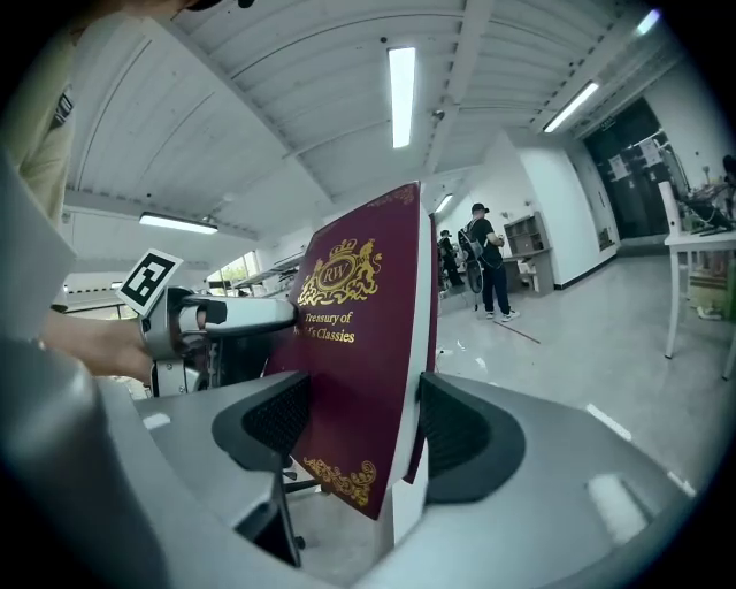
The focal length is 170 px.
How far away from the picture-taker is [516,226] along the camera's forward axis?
8.116ft

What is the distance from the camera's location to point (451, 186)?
3.98m

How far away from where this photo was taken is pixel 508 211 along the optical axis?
2.58 metres

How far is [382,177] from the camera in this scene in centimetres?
306.0

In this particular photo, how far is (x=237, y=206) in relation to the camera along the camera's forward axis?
2.38m

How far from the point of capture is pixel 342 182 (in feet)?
9.38

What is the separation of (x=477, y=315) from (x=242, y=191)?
4085 millimetres

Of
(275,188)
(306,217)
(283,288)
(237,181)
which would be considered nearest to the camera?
(237,181)

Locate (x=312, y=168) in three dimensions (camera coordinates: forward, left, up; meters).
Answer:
(2.254, 0.775, 1.790)

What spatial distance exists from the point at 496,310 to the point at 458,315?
64.4 centimetres

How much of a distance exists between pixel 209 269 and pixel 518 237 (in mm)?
7255

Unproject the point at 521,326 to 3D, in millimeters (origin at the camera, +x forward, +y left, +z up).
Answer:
(1629, -1867, -452)

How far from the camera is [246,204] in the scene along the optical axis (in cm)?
244.6

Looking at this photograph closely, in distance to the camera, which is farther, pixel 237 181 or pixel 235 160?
pixel 237 181

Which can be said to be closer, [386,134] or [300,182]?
[386,134]

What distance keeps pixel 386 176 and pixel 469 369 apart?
3433 mm

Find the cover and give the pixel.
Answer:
(352, 335)

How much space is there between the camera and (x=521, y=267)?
251.0 cm
